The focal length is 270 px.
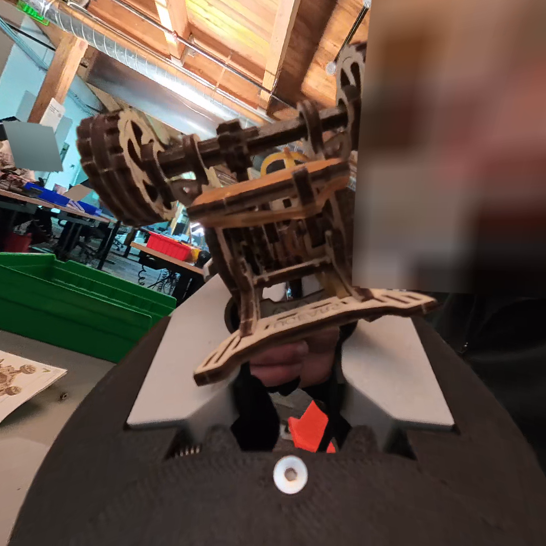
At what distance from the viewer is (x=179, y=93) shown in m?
3.730

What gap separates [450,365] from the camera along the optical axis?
70 mm

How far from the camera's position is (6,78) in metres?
5.120

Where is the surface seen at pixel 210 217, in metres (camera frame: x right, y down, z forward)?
(-0.017, -0.015, 0.080)

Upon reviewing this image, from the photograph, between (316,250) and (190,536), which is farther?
(316,250)

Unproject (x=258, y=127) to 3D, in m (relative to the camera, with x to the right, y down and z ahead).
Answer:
(-0.004, -0.043, 0.085)

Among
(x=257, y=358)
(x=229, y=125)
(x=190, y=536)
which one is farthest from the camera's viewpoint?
(x=257, y=358)

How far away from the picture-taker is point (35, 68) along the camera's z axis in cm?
551.3

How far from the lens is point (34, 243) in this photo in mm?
3642

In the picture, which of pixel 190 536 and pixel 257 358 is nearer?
pixel 190 536

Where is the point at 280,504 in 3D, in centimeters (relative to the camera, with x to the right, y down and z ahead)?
(0.2, 3.9, 4.4)

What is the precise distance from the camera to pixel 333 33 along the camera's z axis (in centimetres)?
285.0

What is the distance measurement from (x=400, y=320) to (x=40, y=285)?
0.555 m

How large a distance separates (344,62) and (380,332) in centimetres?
7.9

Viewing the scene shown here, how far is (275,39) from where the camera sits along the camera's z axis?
2.775 meters

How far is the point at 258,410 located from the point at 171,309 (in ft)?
1.713

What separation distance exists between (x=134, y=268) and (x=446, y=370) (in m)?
5.624

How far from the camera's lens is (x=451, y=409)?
2.33 inches

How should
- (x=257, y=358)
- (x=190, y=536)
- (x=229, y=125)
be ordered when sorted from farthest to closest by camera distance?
(x=257, y=358) → (x=229, y=125) → (x=190, y=536)

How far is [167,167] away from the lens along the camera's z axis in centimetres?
8.6

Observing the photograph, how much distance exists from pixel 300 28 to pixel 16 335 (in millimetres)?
3718

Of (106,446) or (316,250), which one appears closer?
(106,446)
